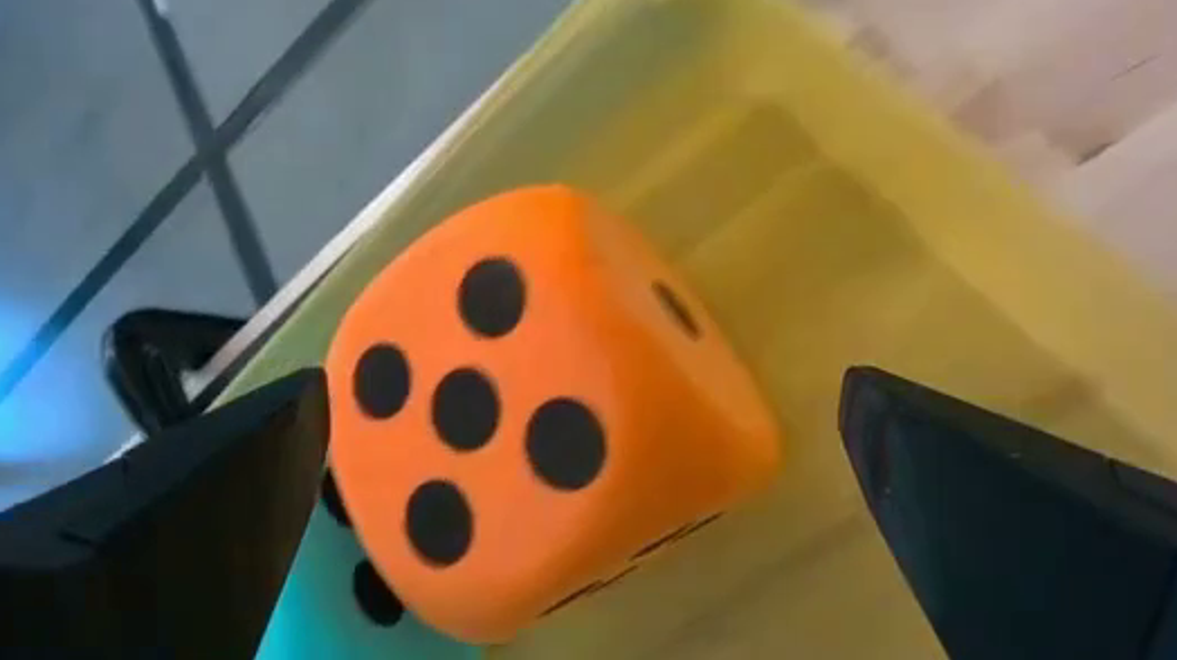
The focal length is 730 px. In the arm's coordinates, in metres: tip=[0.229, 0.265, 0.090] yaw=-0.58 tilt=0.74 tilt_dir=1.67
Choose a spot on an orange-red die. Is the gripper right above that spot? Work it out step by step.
Orange-red die: pixel (517, 416)
Where the gripper would land: (642, 396)
Gap right in the picture ≈ -0.024 m
Gap up in the picture ≈ -0.004 m
Picture right, in the arm's axes = (cos(yaw), sin(yaw)) = (cos(-0.58), sin(-0.58)) = (0.836, -0.548)
Picture up, in the arm's axes = (-sin(yaw), cos(yaw)) = (0.548, 0.836)
Move = gap right × picture right + gap up × picture up = -0.024 × (0.836, -0.548) + (-0.004) × (0.548, 0.836) = (-0.022, 0.010) m
New position = tip + move = (0.229, 0.265) + (-0.022, 0.010) = (0.207, 0.275) m
Length of the move = √((-0.022)² + 0.010²) = 0.024 m
Lined up (within 0.02 m)? 0.024 ≥ 0.02, so no
